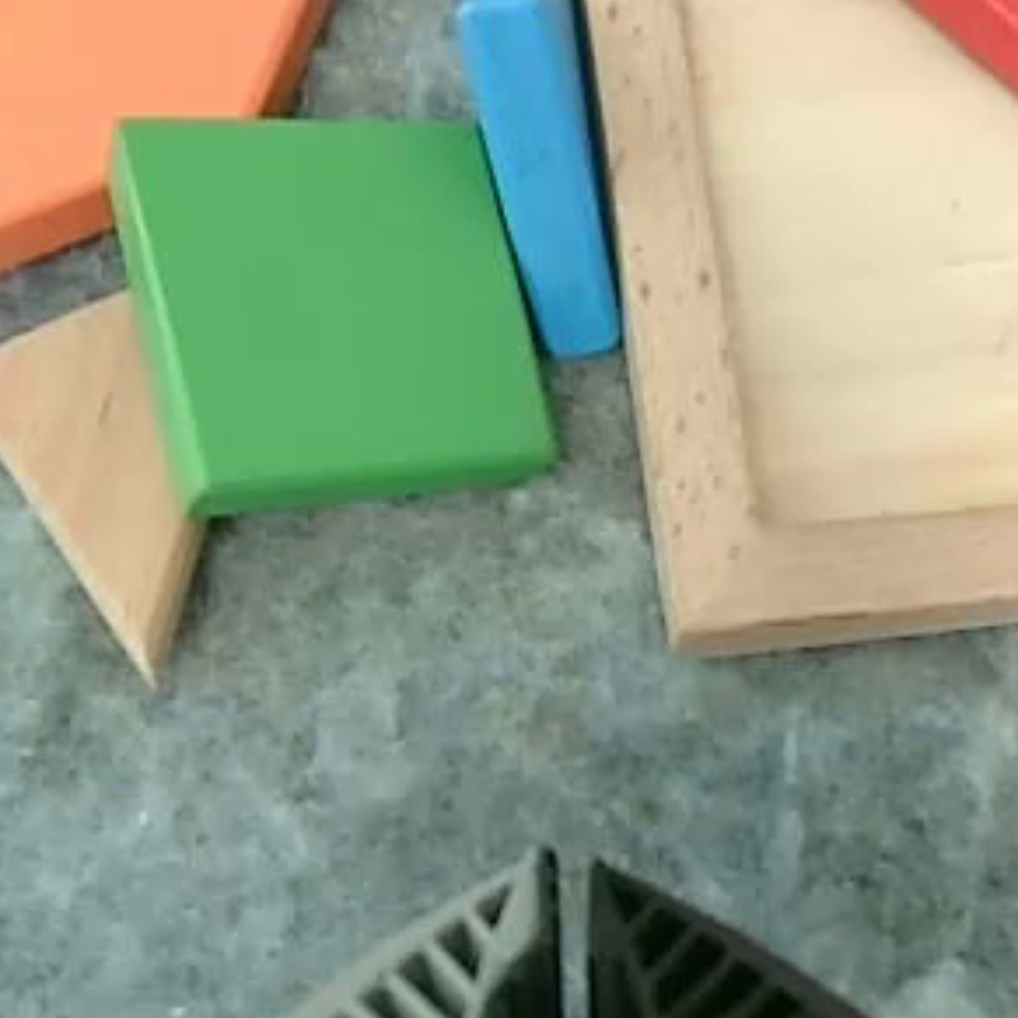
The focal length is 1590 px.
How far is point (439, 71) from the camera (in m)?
0.172
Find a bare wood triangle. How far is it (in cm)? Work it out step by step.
Pixel: (99, 477)
Edge pixels: (37, 331), (174, 638)
Apparent size = √((174 − 37)² + (638 − 331)²) = 336 px
Real size ≈ 3.3 cm
Depth = focal length × real size ÷ apparent size = 1590 × 3.3 ÷ 336 = 15.6 cm
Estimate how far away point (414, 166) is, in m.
0.156
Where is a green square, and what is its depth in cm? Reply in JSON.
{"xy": [323, 313], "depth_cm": 15.1}
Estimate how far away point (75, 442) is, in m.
0.153
